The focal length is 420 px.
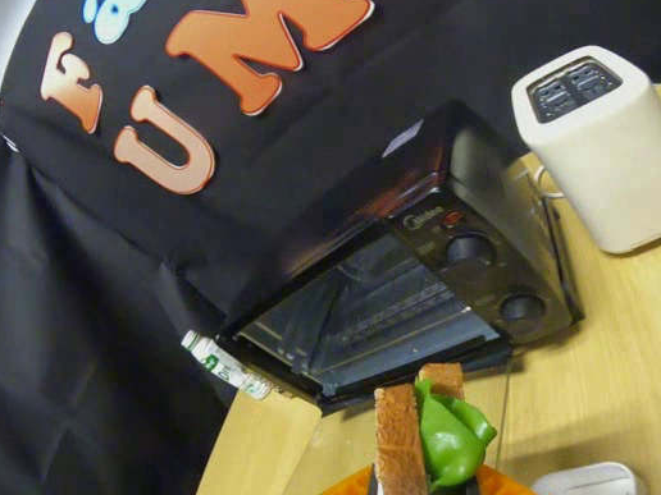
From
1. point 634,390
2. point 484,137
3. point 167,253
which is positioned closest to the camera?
point 634,390

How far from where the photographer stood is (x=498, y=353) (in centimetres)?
32.0

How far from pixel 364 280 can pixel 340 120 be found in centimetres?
35.5

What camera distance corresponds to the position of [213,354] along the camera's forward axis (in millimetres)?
674

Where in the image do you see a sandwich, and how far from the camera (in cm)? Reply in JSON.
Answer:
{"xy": [424, 459], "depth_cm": 11.2}

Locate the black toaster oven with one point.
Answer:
(405, 267)

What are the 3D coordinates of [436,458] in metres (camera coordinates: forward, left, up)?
(0.111, -0.030, -0.075)

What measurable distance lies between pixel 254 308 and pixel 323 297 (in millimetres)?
177

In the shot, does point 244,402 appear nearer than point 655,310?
No

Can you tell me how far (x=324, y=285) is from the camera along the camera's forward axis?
56.8 cm

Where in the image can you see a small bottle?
(226,363)

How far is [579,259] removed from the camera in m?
0.362

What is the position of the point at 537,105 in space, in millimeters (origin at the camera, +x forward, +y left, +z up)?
(333, -180, 157)

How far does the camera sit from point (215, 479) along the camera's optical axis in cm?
64.2

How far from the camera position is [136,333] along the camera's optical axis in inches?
40.31

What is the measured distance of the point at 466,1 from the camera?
50.9 cm

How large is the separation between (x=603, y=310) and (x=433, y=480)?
0.273 meters

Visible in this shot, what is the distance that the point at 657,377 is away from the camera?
20.9cm

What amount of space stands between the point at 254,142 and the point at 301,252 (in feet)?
1.725

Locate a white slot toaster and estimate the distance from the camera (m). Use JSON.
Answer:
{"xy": [610, 146], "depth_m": 0.253}

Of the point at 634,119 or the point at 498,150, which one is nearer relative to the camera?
the point at 634,119
